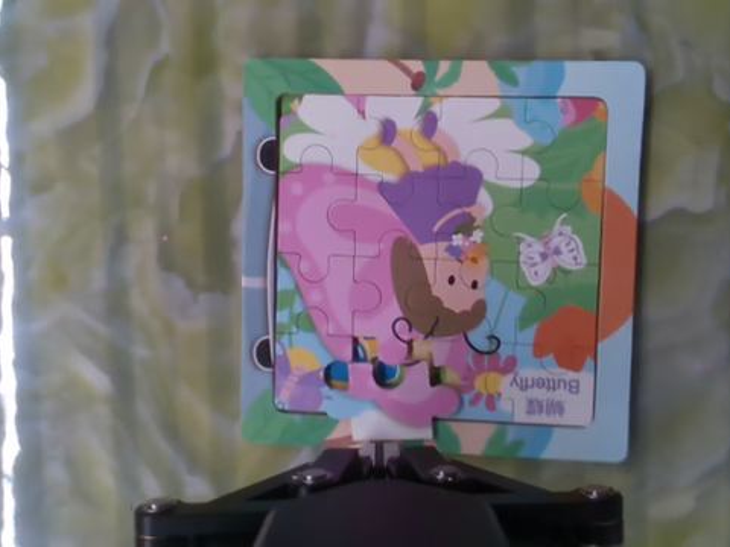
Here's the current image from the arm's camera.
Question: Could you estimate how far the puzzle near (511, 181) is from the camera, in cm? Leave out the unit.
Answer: 25.4

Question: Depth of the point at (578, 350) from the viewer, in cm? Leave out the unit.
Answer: 25.7

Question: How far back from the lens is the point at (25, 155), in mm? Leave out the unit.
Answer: 279

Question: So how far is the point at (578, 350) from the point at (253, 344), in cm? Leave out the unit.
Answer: 12.5

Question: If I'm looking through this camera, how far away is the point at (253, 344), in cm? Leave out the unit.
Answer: 27.0

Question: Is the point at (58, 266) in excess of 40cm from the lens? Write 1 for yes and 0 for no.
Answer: 0

